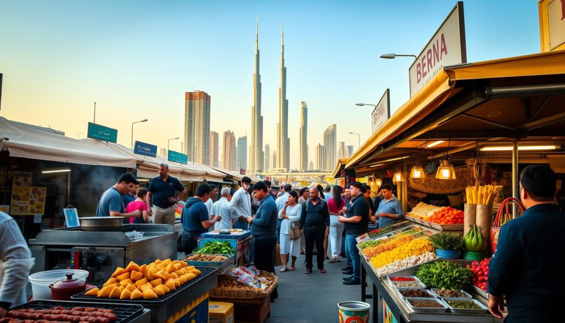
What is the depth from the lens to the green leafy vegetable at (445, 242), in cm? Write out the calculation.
Edges: (429, 240), (462, 240)
True span across the view: about 38.6 cm
Span in pixels = 462 - 429 = 33 px
Focal length: about 370 px
Depth = focal length * true span / span in pixels = 370 * 38.6 / 33 = 432.8 cm
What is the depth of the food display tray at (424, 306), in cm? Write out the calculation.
Edges: (406, 305), (446, 305)
True span across the view: about 32.0 cm
Span in pixels = 446 - 406 = 40 px
Depth = focal length * true span / span in pixels = 370 * 32.0 / 40 = 296.0 cm
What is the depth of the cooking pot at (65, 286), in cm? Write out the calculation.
Edges: (51, 299), (84, 280)
True span across the view: about 31.2 cm
Span in pixels = sqrt((84 - 51)^2 + (299 - 280)^2) = 38 px
Depth = focal length * true span / span in pixels = 370 * 31.2 / 38 = 303.8 cm
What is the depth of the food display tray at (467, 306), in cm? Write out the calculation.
Edges: (446, 304), (486, 306)
True span across the view: about 32.0 cm
Span in pixels = sqrt((486 - 446)^2 + (306 - 304)^2) = 40 px
Depth = focal length * true span / span in pixels = 370 * 32.0 / 40 = 296.0 cm
